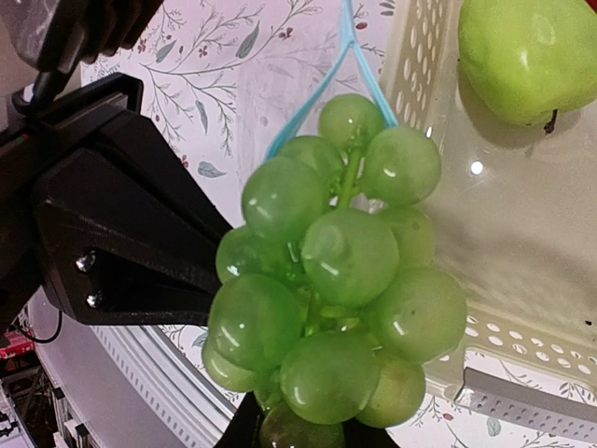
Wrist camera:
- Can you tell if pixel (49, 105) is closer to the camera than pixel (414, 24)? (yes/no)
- Yes.
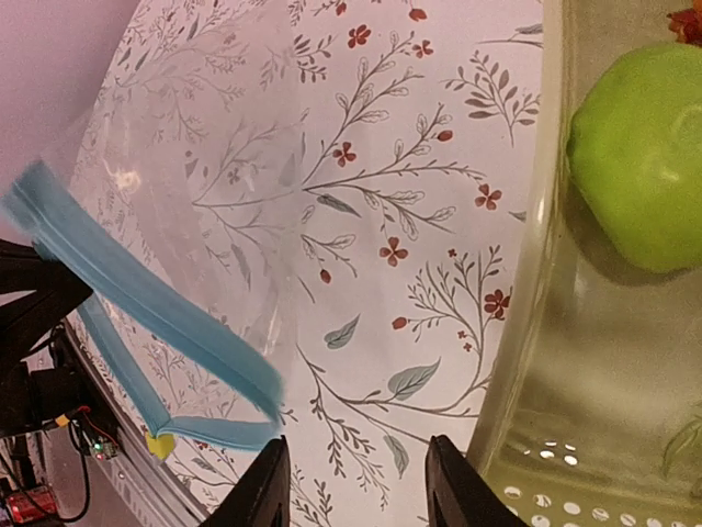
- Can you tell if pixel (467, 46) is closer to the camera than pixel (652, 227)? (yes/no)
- No.
